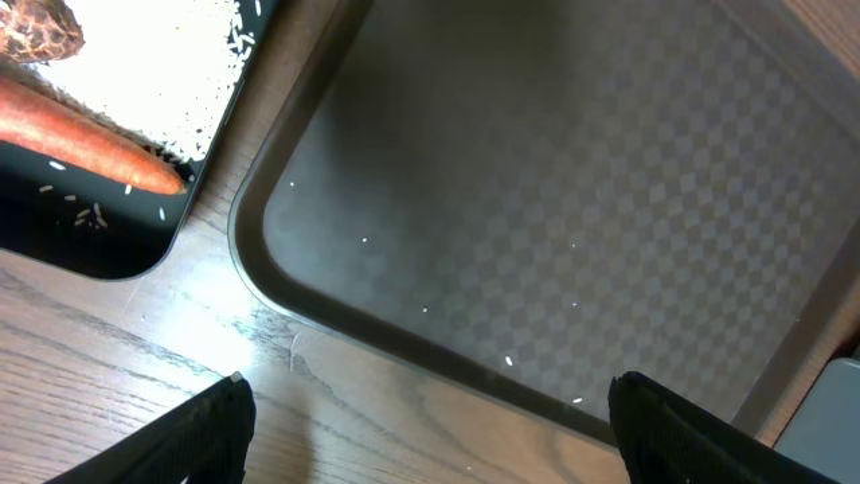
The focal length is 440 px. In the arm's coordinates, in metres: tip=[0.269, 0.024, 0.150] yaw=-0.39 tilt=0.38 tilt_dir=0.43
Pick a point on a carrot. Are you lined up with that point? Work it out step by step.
Carrot: at (43, 127)
Where the gripper would land: (358, 252)
Error right in the image ≈ -0.133 m
Error up in the image ≈ 0.063 m
Image right, in the arm's axes = (cos(yaw), sin(yaw)) = (cos(-0.39), sin(-0.39)) = (0.925, -0.380)
Image up, in the arm's axes = (-sin(yaw), cos(yaw)) = (0.380, 0.925)
Move = error right · image right + error up · image up = -0.133 · (0.925, -0.380) + 0.063 · (0.380, 0.925) = (-0.099, 0.109) m
Goal = tip + move = (0.269, 0.024) + (-0.099, 0.109) = (0.170, 0.133) m
Distance to move = √((-0.099)² + 0.109²) = 0.147 m
Lined up (within 0.02 m)? 0.147 ≥ 0.02, so no
